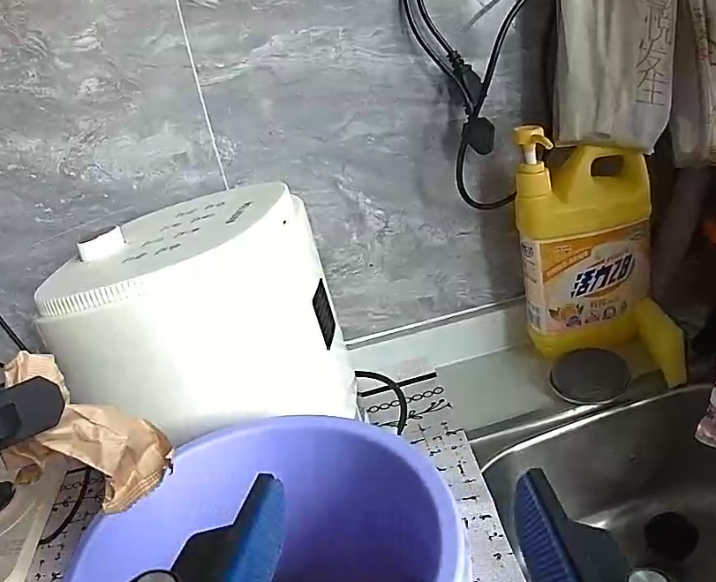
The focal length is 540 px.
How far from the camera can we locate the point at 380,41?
475 millimetres

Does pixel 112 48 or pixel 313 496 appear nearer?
pixel 313 496

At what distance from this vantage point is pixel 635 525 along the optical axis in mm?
476

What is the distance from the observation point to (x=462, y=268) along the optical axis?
1.880ft

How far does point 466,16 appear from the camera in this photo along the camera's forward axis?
0.468 m

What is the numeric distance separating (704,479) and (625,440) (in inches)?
4.51

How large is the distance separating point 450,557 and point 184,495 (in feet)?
0.552

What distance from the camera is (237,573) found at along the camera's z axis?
0.277 ft

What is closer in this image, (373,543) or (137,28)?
(373,543)

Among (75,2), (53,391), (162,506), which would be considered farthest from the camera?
(75,2)

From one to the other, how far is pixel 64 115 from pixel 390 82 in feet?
1.055

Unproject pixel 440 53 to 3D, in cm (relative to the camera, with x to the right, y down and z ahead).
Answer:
(7.5, -22.9, 48.1)

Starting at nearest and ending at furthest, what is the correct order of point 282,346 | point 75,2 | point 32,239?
1. point 282,346
2. point 75,2
3. point 32,239

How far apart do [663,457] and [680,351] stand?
0.389ft

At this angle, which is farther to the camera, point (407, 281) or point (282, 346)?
point (407, 281)

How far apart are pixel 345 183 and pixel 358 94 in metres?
0.088

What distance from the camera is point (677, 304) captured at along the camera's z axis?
54.5 cm

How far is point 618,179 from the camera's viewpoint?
481 millimetres

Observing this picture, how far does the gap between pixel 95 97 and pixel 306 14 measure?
215mm

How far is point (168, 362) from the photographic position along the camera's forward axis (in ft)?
1.030

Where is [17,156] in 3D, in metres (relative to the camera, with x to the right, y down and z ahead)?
(-0.350, -0.145, 0.467)

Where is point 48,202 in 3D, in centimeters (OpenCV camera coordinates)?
(-32.0, -9.7, 49.0)

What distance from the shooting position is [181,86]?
1.541 feet
